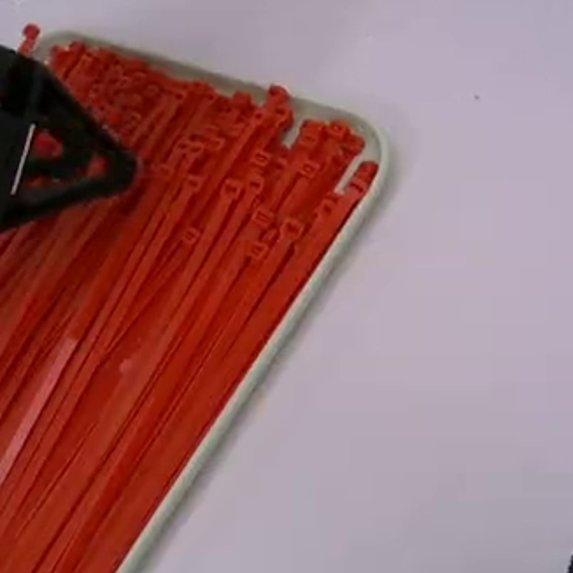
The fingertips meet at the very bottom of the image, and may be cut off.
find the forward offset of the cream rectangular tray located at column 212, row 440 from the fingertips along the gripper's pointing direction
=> 0.155 m.
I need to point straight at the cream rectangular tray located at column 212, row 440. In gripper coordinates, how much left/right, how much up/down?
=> Left 0.014 m / down 0.098 m.
